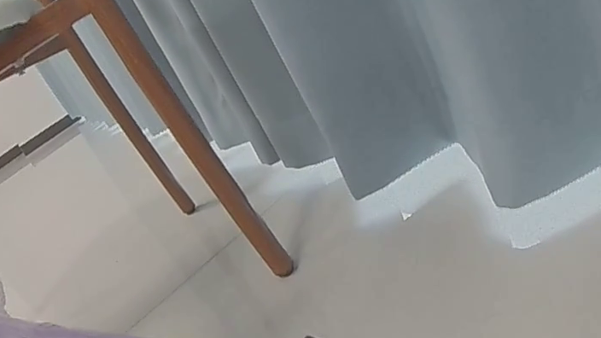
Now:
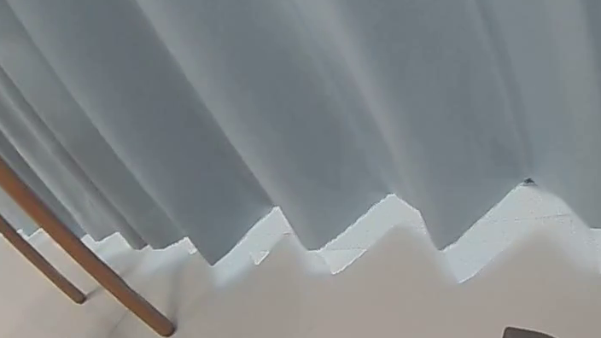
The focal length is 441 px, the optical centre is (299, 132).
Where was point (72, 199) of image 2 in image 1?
[203, 94]
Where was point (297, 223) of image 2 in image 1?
[491, 163]
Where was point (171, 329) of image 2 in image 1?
[289, 268]
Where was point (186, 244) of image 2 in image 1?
[330, 167]
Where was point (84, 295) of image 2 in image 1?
[194, 206]
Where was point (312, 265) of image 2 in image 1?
[494, 229]
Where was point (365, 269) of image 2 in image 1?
[583, 248]
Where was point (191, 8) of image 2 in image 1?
out of view
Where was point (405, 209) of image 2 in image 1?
out of view
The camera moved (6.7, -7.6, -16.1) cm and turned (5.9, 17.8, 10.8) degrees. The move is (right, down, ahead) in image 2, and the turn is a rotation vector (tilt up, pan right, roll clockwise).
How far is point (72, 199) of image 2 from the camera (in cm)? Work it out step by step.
In image 1: (203, 94)
Lens distortion: too large to triangulate
Depth ~ 89.9 cm
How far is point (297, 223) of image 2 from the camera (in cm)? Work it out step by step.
In image 1: (491, 163)
Lens distortion: too large to triangulate
Depth ~ 57.5 cm
